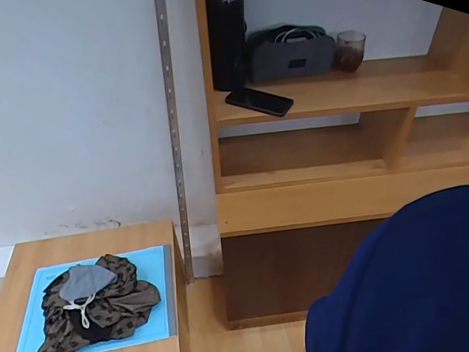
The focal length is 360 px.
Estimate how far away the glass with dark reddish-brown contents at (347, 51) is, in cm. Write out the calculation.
Edge pixels: (352, 30), (347, 72)
Physical span ≈ 12.8 cm
Span in pixels = √((352 - 347)² + (72 - 30)²) = 42 px
Depth = focal length · physical span / span in pixels = 360 · 12.8 / 42 = 109.7 cm
